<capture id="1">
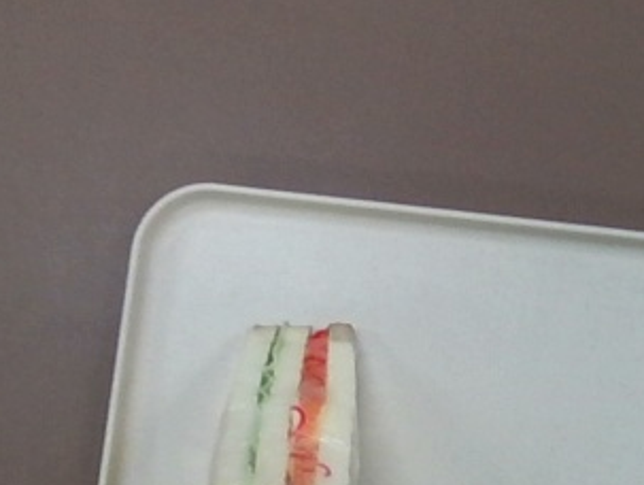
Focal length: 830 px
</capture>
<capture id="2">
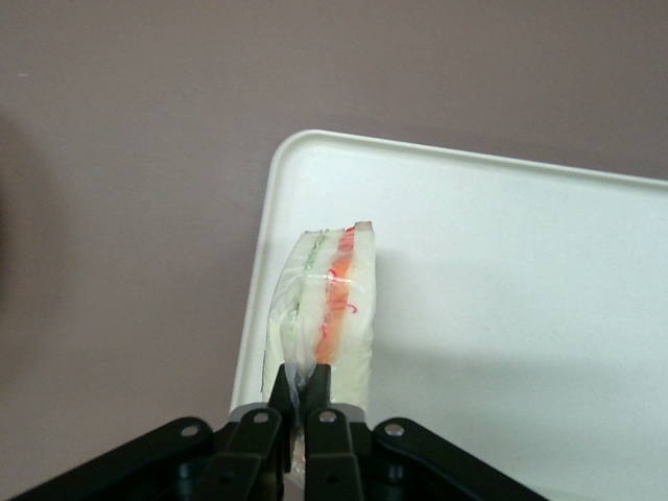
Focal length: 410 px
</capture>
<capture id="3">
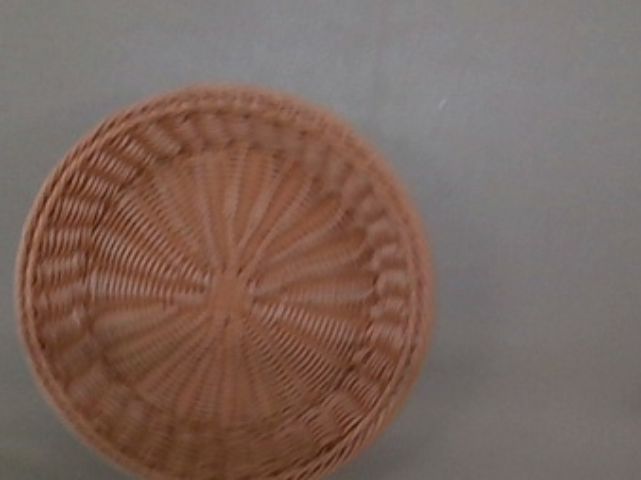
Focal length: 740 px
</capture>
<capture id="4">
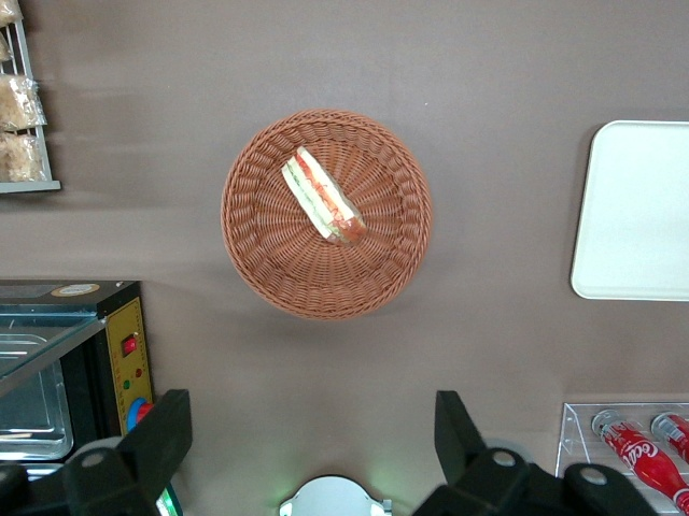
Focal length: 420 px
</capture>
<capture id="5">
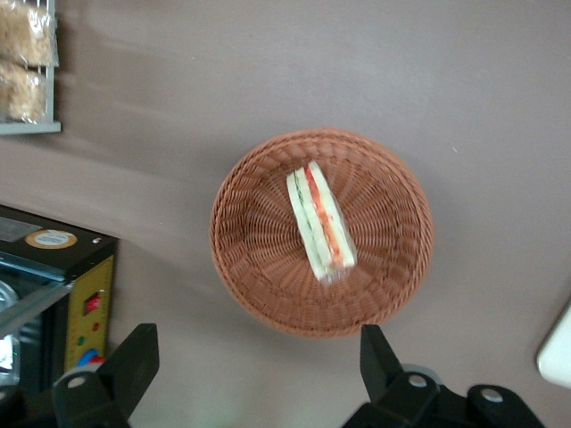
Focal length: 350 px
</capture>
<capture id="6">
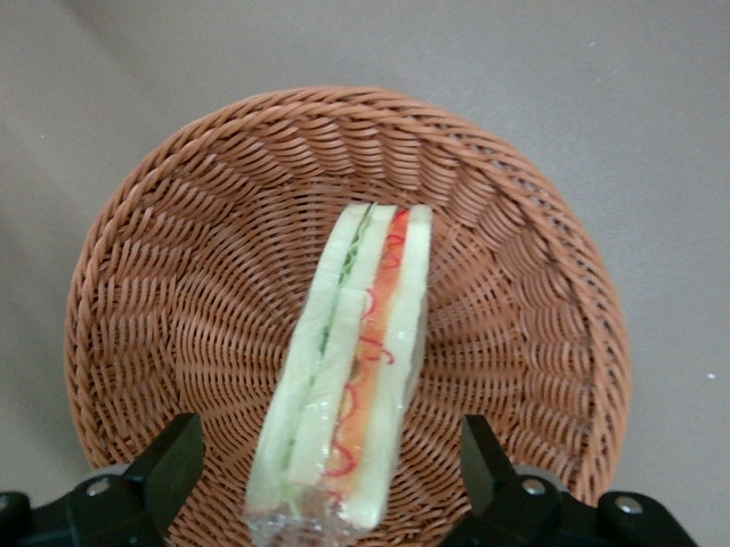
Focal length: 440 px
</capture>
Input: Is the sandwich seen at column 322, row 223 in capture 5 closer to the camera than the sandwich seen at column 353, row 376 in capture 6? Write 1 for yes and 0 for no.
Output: 0
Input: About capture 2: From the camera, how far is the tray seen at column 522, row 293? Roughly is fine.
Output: 31 cm.
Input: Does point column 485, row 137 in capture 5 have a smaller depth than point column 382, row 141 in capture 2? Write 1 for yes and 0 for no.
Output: 0
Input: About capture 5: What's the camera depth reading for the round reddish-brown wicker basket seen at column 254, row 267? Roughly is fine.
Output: 52 cm.
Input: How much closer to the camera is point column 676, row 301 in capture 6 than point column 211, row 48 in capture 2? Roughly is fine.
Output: 9 cm.
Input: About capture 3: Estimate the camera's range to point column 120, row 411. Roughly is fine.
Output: 54 cm.
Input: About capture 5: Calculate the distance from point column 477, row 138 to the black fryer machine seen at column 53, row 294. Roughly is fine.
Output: 57 cm.
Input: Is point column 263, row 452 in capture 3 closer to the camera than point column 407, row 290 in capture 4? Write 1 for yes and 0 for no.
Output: 1
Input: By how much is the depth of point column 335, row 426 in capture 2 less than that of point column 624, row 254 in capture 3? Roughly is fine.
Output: 46 cm.
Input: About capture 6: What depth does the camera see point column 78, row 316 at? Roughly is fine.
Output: 24 cm.
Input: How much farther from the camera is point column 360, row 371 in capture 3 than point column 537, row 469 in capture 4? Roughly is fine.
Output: 44 cm.
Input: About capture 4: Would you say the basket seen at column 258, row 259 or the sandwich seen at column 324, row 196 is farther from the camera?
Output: The basket.
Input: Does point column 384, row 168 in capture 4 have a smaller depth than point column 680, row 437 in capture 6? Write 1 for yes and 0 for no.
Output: 0
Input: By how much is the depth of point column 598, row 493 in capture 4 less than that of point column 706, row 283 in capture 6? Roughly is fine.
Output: 15 cm.
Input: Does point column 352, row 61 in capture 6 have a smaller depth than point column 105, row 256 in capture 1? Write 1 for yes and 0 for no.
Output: 1
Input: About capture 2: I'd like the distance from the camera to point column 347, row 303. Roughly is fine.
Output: 17 cm.
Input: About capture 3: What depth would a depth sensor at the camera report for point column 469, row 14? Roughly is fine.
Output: 56 cm.
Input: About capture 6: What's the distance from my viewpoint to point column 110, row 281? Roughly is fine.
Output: 24 cm.
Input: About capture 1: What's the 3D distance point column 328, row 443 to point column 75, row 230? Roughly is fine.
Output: 16 cm.
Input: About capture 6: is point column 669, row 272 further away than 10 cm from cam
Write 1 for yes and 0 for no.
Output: 1
